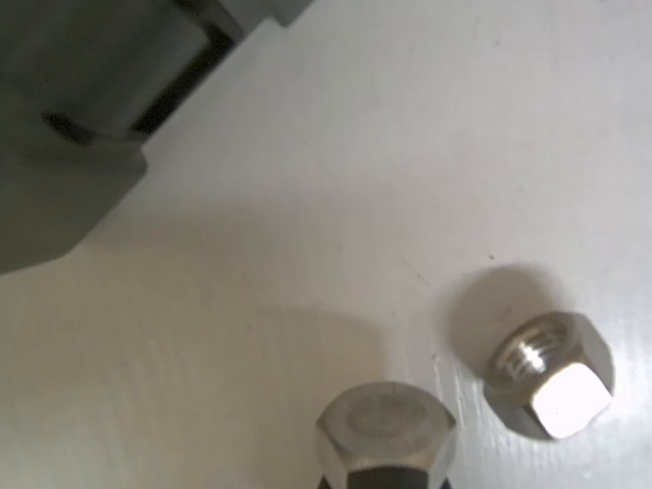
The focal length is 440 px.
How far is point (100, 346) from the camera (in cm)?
10.1
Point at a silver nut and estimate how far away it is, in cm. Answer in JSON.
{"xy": [548, 373], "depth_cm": 7.9}
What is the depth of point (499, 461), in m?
0.10
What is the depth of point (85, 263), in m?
0.10
